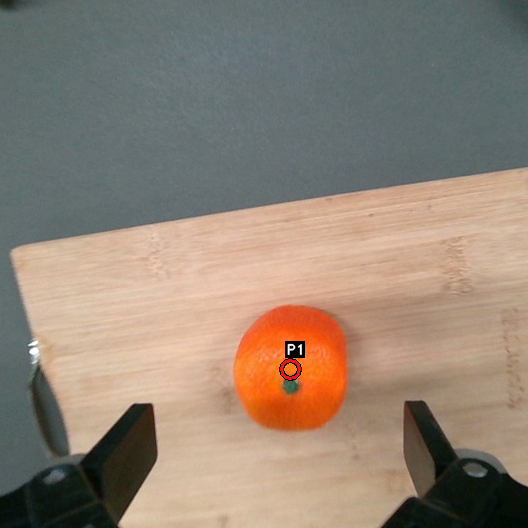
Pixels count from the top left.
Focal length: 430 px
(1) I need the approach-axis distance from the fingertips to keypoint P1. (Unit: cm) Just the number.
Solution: 5.6
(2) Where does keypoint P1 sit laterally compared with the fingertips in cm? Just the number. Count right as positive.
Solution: 0.1
